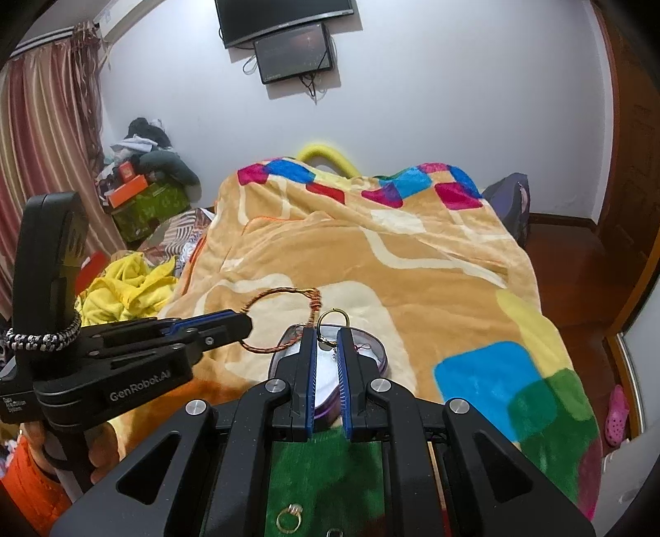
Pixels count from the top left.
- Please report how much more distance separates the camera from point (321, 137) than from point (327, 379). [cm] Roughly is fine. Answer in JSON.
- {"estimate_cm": 112}
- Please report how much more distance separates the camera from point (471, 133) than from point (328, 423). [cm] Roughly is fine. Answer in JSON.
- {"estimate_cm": 90}
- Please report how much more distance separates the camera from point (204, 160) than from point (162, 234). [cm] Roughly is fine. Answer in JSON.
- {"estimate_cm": 43}
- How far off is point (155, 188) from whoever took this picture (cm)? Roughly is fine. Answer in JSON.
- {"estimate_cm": 136}
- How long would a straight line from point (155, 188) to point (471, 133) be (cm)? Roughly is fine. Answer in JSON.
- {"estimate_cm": 196}
